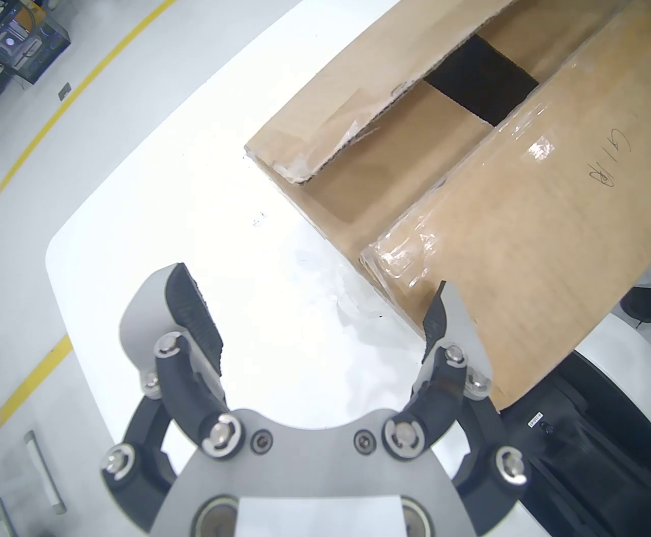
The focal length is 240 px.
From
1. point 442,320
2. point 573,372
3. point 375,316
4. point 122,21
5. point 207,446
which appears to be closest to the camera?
point 207,446

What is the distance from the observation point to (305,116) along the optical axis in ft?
0.510

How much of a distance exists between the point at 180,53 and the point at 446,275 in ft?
6.342

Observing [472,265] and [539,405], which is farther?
[539,405]

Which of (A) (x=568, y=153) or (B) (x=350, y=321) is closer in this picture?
(A) (x=568, y=153)

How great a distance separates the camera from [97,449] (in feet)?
3.484

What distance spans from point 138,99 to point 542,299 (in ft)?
6.387

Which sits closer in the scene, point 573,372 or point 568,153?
point 568,153

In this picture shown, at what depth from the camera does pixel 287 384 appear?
320 mm

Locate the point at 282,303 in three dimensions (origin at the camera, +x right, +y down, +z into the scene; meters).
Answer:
(-0.048, 0.045, 0.336)

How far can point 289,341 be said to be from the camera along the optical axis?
1.072 feet

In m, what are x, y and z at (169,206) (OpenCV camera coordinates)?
(-0.246, -0.108, 0.397)

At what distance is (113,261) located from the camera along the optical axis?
1.347 feet

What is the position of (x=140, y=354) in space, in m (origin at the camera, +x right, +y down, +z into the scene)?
(-0.062, 0.029, 0.082)

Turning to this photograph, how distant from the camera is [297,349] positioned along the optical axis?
0.323m

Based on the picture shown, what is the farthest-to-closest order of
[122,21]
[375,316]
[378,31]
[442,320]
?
[122,21]
[375,316]
[378,31]
[442,320]

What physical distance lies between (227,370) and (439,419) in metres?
0.336

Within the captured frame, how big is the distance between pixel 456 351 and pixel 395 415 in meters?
0.037

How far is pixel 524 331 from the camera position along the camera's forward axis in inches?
4.91

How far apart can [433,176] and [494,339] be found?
0.105 m

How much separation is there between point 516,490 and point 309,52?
525 mm

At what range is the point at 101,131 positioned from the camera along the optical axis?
135.5 cm

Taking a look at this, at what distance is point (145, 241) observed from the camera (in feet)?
1.310
